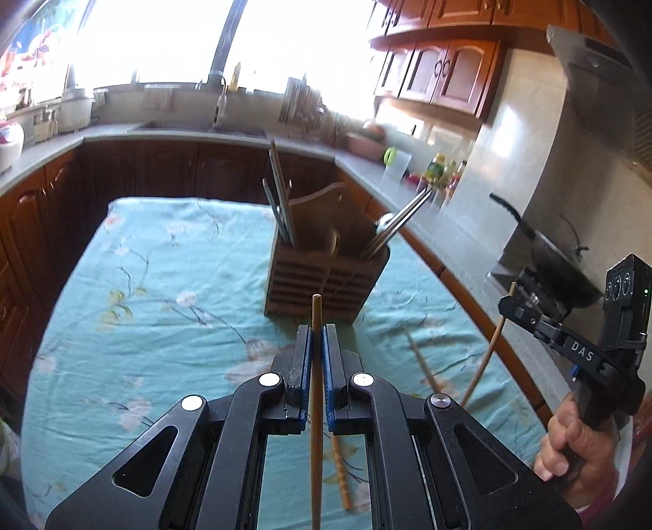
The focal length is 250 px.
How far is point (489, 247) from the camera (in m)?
0.76
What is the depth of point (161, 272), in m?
0.35
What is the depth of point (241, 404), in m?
0.06
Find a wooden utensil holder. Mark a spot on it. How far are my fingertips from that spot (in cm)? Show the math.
Where the fingertips would meet: pixel (313, 333), depth: about 13.1 cm
Wooden utensil holder: pixel (297, 274), depth: about 31.6 cm
Ahead = object depth - fingertip depth = 31.6 - 13.1 = 18.5 cm
Right of the fingertips: about -2.0 cm
Down from the fingertips: about -2.6 cm
Distance = sqrt(ahead^2 + right^2 + down^2) = sqrt(18.5^2 + (-2.0)^2 + (-2.6)^2) = 18.8 cm
